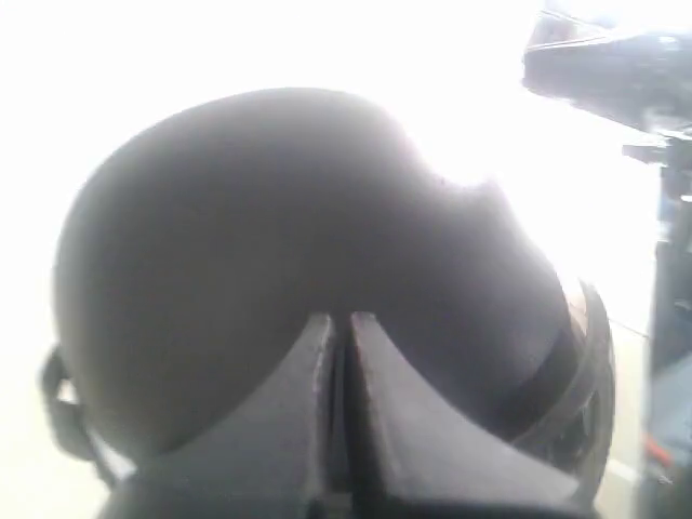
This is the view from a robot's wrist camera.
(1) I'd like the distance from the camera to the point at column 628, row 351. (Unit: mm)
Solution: ~605 millimetres
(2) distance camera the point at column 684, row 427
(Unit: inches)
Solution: ~31 inches
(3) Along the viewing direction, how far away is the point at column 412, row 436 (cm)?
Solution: ~7 centimetres
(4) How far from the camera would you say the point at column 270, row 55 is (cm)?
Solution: ~62 centimetres
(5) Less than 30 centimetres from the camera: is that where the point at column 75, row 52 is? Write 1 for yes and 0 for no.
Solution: 0
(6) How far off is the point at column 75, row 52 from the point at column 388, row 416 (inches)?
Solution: ~22 inches
